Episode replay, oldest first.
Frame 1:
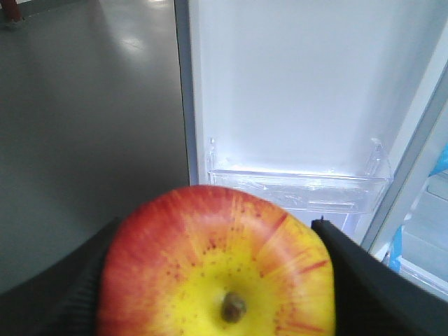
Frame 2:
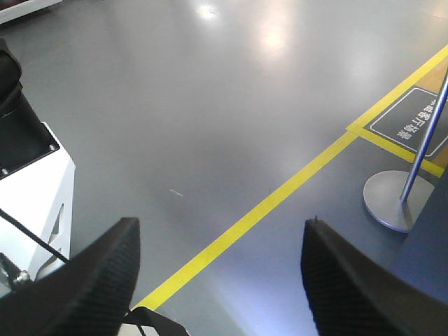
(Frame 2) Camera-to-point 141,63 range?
88.2 inches
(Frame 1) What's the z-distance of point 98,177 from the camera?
63.9 inches
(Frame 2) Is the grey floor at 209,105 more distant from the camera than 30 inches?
Yes
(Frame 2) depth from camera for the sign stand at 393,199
50.0 inches
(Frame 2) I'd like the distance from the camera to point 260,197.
54.1 inches
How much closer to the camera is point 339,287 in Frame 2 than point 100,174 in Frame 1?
60.9 inches
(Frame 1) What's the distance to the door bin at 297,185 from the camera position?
22.7 inches
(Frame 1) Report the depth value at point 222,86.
19.9 inches
